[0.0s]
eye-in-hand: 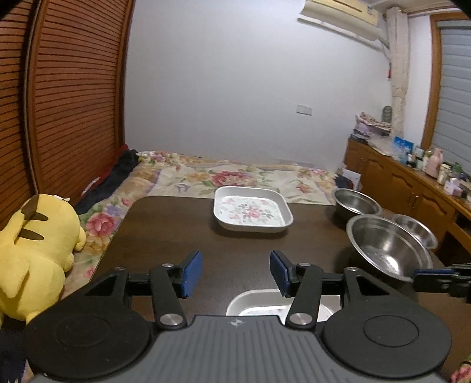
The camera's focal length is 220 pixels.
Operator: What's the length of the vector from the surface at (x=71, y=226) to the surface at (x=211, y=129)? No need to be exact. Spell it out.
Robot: one hundred seventy-nine centimetres
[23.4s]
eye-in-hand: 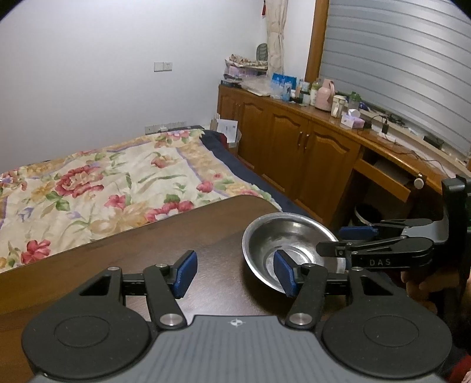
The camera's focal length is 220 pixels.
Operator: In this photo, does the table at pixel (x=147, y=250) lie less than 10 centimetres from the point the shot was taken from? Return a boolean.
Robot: false
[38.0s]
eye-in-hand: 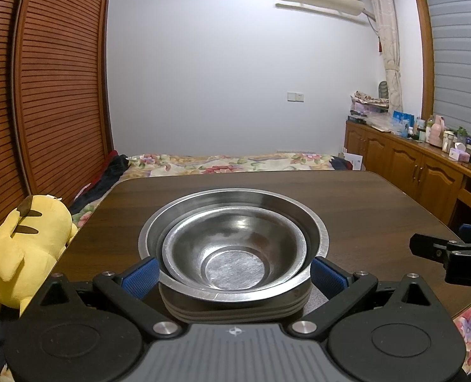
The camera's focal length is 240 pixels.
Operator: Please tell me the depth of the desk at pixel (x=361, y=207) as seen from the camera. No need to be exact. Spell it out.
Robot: forty-one centimetres
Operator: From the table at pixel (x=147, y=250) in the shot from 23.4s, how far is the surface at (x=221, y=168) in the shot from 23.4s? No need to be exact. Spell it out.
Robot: seventy-nine centimetres
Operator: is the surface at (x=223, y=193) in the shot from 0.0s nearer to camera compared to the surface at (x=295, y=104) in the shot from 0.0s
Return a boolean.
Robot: true
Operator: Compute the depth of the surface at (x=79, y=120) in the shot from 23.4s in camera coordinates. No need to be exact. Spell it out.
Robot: one hundred forty-one centimetres
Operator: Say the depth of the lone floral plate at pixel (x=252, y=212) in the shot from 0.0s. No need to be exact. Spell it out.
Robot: forty-five centimetres
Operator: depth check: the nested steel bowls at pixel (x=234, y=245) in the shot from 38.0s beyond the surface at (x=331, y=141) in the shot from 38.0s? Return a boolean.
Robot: false
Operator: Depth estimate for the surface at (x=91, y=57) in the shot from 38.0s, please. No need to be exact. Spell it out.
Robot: ninety-eight centimetres
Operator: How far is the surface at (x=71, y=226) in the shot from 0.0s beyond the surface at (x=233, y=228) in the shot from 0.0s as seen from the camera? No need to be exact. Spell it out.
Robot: twelve centimetres
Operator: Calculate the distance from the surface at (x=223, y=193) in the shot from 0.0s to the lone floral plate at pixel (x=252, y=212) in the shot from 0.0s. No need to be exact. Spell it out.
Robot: eight centimetres
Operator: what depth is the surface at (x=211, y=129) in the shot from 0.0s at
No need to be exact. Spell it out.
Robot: two hundred nine centimetres
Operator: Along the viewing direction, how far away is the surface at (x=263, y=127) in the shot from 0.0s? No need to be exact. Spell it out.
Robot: two hundred eleven centimetres
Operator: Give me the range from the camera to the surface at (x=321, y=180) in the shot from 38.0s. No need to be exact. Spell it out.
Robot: fifty-three centimetres
